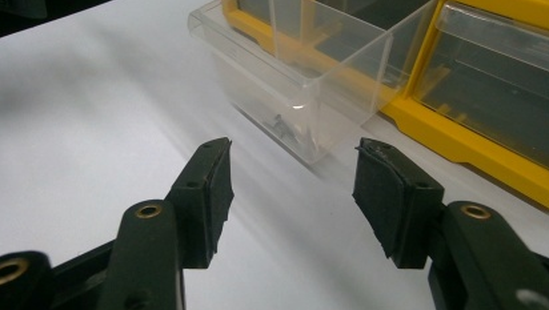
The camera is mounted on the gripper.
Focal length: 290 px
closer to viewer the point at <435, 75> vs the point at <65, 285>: point at <65, 285>
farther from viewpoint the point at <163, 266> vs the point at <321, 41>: point at <321, 41>
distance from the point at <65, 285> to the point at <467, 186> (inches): 9.6
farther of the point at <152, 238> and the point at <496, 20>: point at <496, 20>
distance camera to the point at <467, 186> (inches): 8.5
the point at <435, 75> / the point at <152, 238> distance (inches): 8.9
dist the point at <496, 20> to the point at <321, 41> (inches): 4.3
